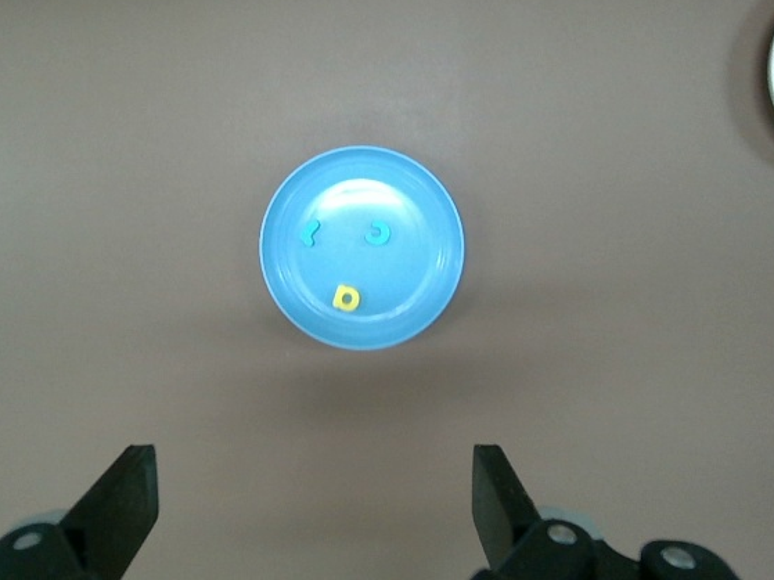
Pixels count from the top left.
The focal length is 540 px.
**Give the sideways, vertical and forward/back distances from the fingertips to the blue plate at (363, 230).**
To bring the fingertips to the blue plate at (363, 230), the gripper must move 0.022 m to the right, 0.053 m up and 0.376 m forward.

